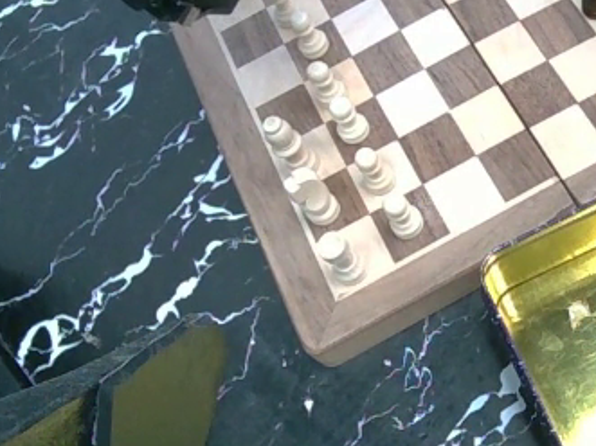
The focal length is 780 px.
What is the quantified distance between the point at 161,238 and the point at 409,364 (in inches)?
6.38

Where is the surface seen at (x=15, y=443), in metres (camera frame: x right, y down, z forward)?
(-0.029, 0.024, 0.091)

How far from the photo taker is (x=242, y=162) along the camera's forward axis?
42.6 cm

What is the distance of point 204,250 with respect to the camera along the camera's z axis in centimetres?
44.2

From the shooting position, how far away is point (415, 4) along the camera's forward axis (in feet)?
1.407

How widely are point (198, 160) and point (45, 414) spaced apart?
14.79 inches

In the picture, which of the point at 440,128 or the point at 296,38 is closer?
the point at 440,128

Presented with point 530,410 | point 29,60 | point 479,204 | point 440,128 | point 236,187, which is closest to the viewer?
point 530,410

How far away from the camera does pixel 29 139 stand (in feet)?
1.712

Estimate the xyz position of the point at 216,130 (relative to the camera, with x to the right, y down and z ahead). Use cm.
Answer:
(-4.0, -5.0, 44.1)

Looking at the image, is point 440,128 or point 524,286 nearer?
point 524,286

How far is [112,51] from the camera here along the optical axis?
53.0 cm

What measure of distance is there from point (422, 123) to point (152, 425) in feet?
0.971

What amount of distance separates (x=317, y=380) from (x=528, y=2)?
0.225 metres

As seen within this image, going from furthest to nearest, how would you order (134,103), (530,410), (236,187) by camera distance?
1. (134,103)
2. (236,187)
3. (530,410)

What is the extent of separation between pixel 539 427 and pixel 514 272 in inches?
2.81

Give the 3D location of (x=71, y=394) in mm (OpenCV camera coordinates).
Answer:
(-27, 22, 105)

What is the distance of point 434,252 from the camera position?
0.364 meters

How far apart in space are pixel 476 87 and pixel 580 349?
5.66 inches

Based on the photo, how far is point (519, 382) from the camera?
13.74 inches

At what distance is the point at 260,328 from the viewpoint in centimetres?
41.0

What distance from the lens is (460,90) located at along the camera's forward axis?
395mm
